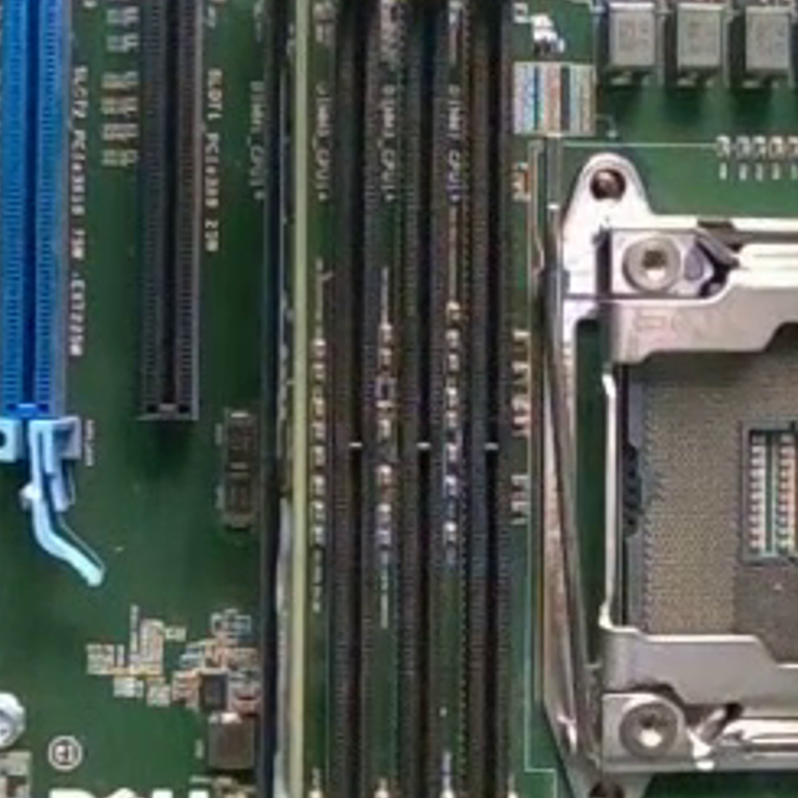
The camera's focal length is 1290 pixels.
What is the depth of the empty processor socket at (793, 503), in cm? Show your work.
Real size ≈ 8.3 cm
Edges: (793, 226), (793, 770)
Size in the image = 770 − 226 = 544 px
Distance from the camera = focal length × real size ÷ size in the image = 1290 × 8.3 ÷ 544 = 19.7 cm
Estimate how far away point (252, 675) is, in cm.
19.7
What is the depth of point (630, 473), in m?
0.196
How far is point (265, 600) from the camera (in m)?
0.195
